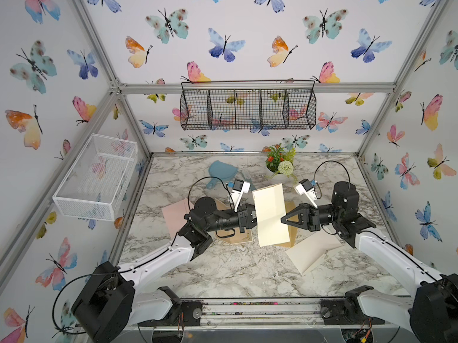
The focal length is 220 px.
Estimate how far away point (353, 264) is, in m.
0.864
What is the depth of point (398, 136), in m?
0.974
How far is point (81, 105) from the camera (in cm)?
78.9
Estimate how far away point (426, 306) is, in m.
0.408
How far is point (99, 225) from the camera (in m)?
0.853
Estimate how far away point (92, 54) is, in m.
0.825
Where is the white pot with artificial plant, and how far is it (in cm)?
(279, 163), 98.0 cm
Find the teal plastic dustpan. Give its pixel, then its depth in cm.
(219, 170), 116.6 cm
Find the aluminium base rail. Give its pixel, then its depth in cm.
(225, 314), 76.7 cm
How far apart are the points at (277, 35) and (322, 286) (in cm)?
93.6
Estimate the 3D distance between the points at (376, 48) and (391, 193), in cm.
62.6
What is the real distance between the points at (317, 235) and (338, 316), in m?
0.296
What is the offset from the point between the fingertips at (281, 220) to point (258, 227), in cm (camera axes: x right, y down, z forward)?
-7.0, 1.7, -1.9
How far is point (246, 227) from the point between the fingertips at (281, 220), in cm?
11.2
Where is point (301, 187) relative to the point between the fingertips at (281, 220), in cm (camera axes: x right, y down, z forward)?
5.5, -10.0, -2.0
